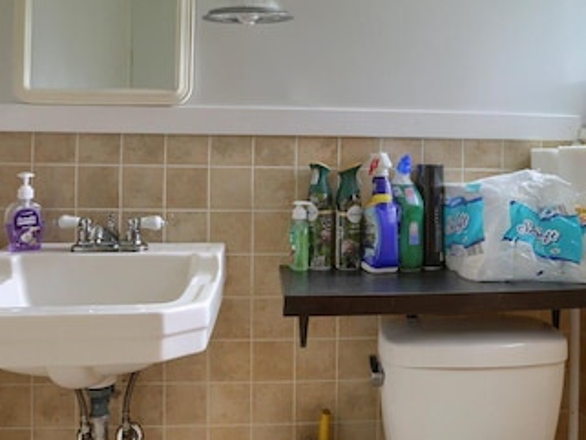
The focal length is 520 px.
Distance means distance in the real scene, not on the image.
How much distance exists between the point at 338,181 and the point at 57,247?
759mm

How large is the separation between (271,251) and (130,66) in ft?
2.03

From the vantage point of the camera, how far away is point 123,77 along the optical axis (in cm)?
142

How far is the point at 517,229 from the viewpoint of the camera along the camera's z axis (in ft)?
3.92

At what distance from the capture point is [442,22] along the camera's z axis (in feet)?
4.59

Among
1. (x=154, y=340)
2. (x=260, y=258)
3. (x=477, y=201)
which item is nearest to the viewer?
(x=154, y=340)

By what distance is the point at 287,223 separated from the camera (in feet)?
4.74

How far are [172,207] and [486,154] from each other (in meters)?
0.88

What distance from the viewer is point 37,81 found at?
145 cm

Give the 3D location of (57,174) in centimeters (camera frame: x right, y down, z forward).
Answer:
(-61, -13, 145)

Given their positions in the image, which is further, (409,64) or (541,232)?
(409,64)

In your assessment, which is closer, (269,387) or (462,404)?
(462,404)

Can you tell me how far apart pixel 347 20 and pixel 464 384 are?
0.99m

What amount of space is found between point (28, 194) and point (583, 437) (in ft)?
5.36

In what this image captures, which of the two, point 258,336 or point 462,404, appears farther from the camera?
point 258,336

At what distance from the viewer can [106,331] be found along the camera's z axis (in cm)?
102

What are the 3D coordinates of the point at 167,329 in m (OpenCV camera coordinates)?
(-0.23, 0.20, 1.02)

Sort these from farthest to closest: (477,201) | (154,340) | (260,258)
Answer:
(260,258) → (477,201) → (154,340)

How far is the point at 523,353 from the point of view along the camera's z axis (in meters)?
1.17

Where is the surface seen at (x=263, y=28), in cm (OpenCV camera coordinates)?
(-8, -53, 141)

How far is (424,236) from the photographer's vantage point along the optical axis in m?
1.32

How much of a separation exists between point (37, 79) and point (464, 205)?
1.17 metres

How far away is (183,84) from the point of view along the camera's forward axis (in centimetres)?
140
